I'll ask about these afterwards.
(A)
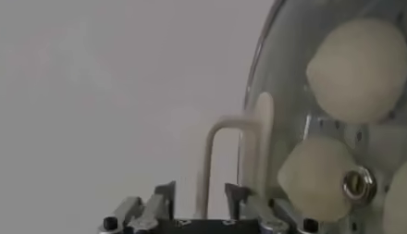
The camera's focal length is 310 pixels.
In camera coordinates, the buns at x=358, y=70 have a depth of 20.7 cm.
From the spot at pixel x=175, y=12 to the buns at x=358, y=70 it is 38.6 cm.
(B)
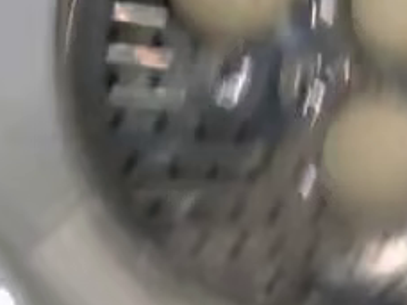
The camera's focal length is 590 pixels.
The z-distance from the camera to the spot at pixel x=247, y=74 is 36.0 cm.
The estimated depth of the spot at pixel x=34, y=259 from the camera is 47.9 cm.
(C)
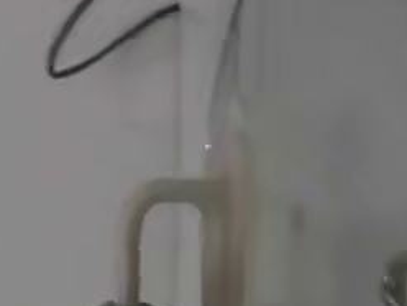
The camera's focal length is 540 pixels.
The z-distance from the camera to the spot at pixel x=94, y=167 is 52.7 cm.
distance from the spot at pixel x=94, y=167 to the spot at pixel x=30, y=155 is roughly 6.4 cm
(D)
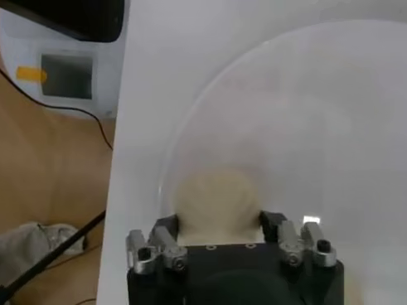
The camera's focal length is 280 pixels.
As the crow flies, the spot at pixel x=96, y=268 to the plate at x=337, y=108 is 112.3 cm.
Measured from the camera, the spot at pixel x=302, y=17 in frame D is 24.7 cm away.
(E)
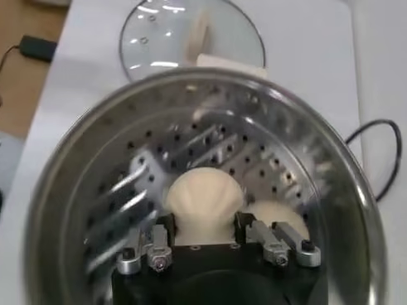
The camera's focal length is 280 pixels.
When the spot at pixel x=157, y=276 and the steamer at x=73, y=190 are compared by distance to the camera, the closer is the spot at pixel x=157, y=276.
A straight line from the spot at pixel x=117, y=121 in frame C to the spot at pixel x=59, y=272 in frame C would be 16.0 cm long.
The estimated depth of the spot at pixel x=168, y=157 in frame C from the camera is 55.1 cm.
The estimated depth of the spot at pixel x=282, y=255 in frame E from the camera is 14.7 cm.
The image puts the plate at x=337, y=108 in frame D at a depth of 23.5 cm.
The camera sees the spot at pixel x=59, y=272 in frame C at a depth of 50.0 cm.
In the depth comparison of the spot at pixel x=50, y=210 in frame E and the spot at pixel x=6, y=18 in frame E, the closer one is the spot at pixel x=50, y=210 in frame E.
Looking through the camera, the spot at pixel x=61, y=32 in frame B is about 33.5 cm away.
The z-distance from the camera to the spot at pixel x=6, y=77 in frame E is 124.4 cm.
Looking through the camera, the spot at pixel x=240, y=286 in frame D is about 12.7 cm away.
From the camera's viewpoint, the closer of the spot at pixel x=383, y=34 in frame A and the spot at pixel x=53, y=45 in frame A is the spot at pixel x=383, y=34 in frame A.
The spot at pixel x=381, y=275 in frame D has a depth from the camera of 23.5 cm.
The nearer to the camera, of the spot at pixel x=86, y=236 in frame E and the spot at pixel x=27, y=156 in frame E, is the spot at pixel x=86, y=236 in frame E.
